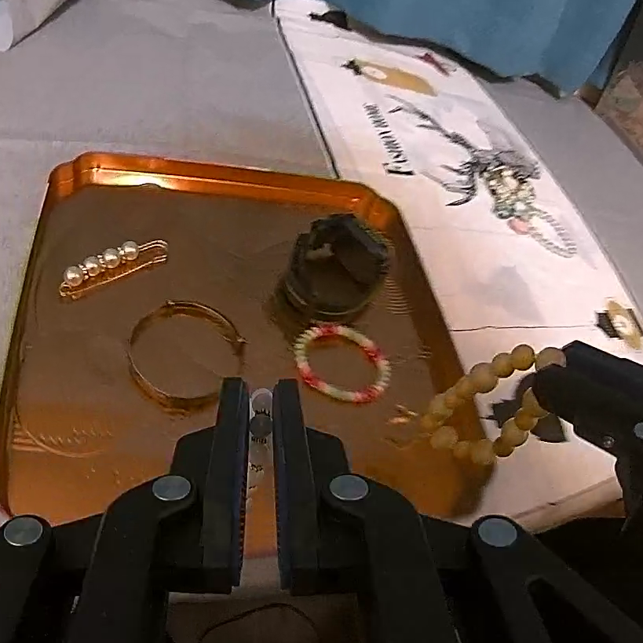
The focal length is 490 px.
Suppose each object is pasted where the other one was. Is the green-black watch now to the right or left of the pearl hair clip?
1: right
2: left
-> 2
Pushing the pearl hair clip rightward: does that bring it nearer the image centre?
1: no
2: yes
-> 2
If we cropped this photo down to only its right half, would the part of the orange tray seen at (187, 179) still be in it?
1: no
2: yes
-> 1
